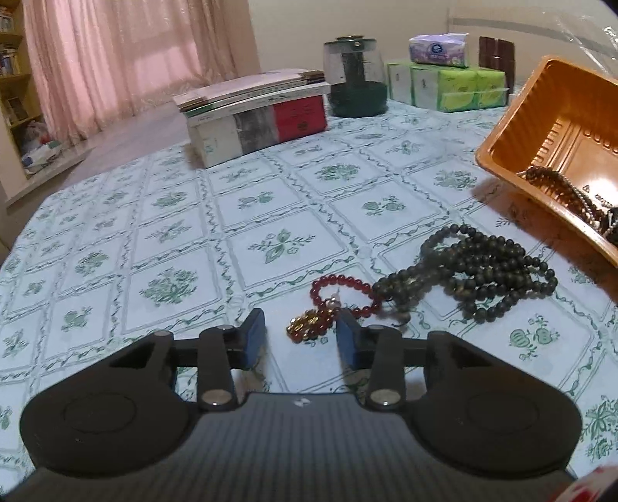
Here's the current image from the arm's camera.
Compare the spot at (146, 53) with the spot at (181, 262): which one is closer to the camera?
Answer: The spot at (181, 262) is nearer the lens.
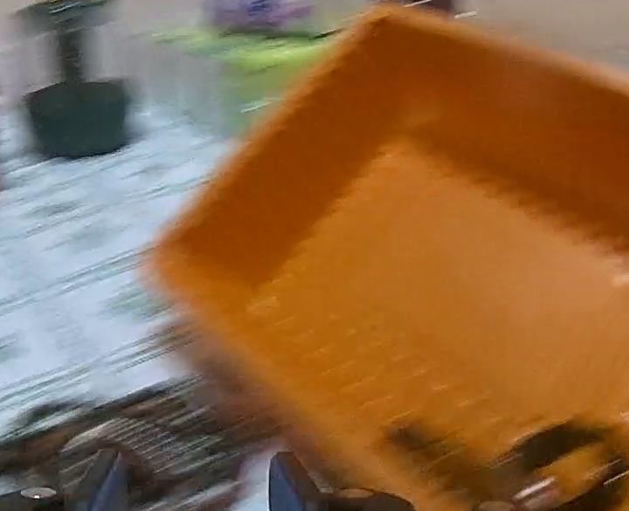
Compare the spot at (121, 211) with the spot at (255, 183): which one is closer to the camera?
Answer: The spot at (255, 183) is nearer the lens.
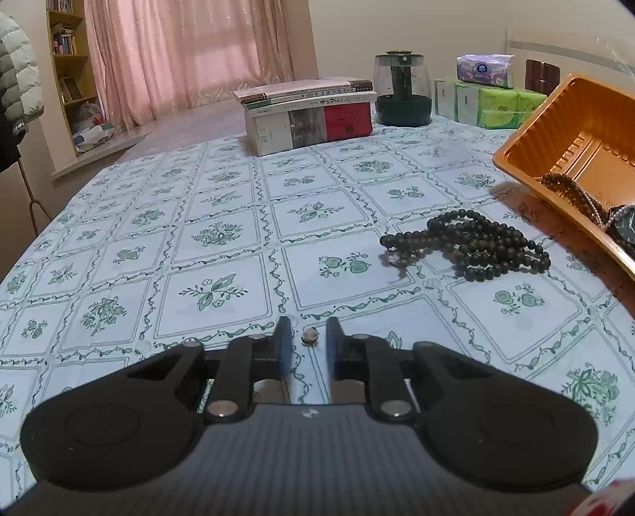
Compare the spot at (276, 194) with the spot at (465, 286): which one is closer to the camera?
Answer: The spot at (465, 286) is nearer the lens.
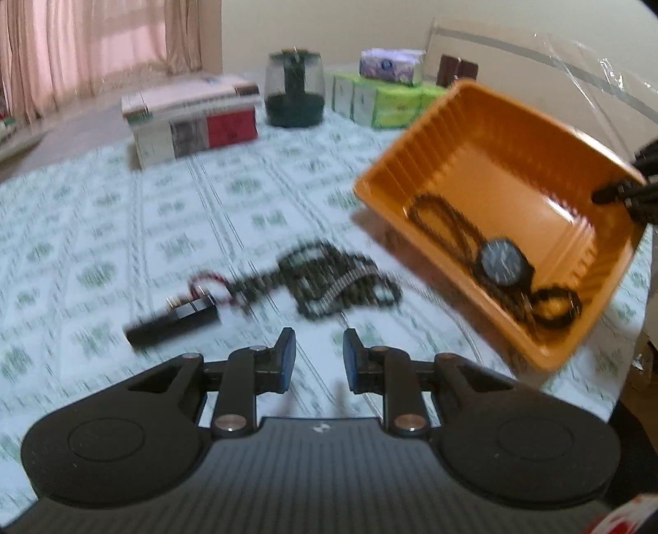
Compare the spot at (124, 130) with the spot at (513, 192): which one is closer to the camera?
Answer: The spot at (513, 192) is nearer the lens.
